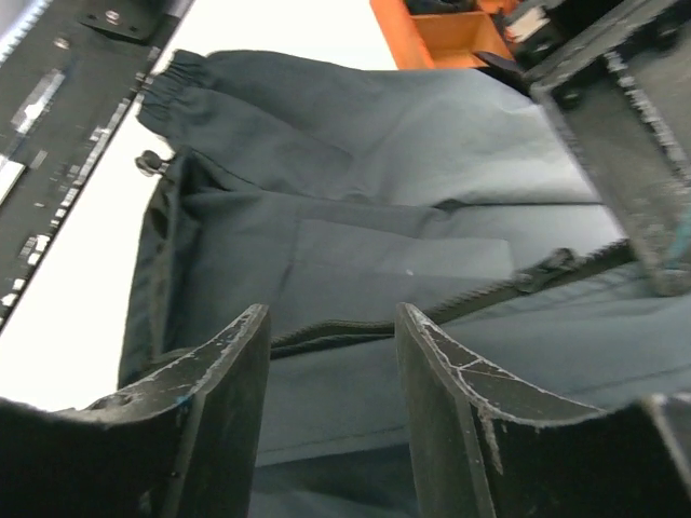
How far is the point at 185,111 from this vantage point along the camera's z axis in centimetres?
37.3

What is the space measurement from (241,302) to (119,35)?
1.000ft

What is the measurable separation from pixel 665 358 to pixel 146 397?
0.164 meters

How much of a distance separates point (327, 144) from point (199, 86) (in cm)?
11.8

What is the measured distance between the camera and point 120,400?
73 mm

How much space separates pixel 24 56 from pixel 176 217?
0.265 meters

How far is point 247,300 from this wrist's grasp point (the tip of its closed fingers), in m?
0.173

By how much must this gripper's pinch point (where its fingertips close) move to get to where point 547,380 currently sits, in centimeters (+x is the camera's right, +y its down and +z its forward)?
(7.7, 2.6, 1.8)

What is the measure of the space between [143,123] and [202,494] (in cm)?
37.2

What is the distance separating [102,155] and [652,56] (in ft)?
1.251

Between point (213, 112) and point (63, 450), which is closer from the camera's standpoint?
point (63, 450)

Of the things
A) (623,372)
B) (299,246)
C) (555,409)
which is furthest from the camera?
(299,246)

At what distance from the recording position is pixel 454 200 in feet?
1.194

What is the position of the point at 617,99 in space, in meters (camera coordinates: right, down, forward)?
(0.089, -0.052, 0.154)

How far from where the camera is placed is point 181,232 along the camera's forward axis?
0.305 m

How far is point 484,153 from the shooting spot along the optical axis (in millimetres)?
371

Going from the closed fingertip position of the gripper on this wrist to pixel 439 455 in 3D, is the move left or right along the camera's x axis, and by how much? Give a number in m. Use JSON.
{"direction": "right", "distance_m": 0.022}

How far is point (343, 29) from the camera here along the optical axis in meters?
0.493

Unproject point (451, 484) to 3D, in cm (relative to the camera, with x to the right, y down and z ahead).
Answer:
(1.8, 3.9, 8.0)

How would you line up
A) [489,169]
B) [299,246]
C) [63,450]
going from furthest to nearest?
[489,169], [299,246], [63,450]

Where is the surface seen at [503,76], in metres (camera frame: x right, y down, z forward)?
(0.136, -0.158, 0.404)

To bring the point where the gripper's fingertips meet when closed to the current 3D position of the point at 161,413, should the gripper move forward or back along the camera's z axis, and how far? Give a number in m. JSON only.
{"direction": "back", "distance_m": 0.087}

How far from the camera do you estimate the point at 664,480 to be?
3.4 centimetres

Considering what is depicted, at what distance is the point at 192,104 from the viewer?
0.378 m

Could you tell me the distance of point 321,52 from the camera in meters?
0.473

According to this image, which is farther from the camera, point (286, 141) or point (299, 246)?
point (286, 141)
